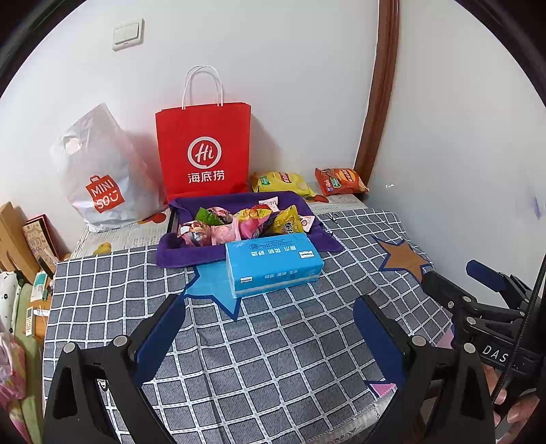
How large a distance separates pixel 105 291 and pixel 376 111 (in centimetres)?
92.7

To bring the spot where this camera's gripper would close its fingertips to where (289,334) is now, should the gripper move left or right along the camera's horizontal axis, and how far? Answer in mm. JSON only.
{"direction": "right", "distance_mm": 32}

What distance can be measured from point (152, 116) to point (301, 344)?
0.62 meters

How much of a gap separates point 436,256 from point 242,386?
2.059 ft

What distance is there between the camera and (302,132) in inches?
24.13

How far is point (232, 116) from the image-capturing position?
0.43 metres

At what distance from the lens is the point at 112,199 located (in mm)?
402

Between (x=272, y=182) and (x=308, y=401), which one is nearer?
(x=308, y=401)

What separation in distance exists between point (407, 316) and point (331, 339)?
16.4 cm

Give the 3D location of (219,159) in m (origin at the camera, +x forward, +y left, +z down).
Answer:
(0.491, 0.123, -0.194)

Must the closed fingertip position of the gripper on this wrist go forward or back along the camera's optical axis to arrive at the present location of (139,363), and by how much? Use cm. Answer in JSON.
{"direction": "back", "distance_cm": 7.3}

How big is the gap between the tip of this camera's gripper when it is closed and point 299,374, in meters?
0.20

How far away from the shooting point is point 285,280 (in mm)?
349

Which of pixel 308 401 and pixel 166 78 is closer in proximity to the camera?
pixel 308 401

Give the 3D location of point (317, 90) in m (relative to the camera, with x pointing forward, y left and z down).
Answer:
(0.525, -0.150, -0.455)

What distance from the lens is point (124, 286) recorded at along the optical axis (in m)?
0.32

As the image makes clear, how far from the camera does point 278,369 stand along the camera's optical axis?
248 millimetres

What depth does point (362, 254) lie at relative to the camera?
44.7cm

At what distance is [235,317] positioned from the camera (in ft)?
1.03

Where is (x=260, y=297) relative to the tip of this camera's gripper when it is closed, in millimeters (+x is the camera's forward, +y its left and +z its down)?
(218, 15, 68)

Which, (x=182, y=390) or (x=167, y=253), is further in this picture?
(x=167, y=253)

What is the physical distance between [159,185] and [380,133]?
75.4 centimetres

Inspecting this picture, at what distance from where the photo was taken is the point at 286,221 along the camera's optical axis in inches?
17.90

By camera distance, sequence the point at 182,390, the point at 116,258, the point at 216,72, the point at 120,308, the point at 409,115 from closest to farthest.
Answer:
1. the point at 182,390
2. the point at 120,308
3. the point at 116,258
4. the point at 216,72
5. the point at 409,115

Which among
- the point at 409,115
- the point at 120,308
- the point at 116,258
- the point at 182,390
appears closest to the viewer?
the point at 182,390

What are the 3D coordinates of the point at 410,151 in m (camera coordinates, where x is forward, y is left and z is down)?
(0.525, -0.456, -0.277)

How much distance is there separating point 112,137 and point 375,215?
0.74 metres
